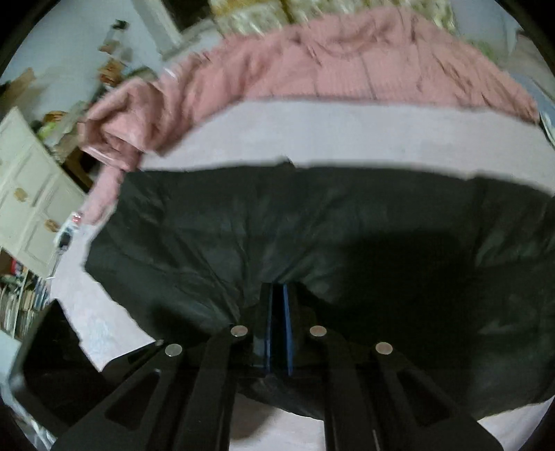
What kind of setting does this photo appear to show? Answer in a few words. a bed in a bedroom
Who's farther from the camera here, the pale pink bed sheet near (347, 135) or point (276, 62)? Point (276, 62).
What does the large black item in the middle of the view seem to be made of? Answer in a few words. soft fabric
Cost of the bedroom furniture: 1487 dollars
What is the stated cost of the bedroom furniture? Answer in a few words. 1487 dollars
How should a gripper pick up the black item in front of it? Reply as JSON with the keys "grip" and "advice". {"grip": "pinch a fold or edge", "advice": "Close firmly on the cloth and lift slowly so it doesn't slip or snag."}
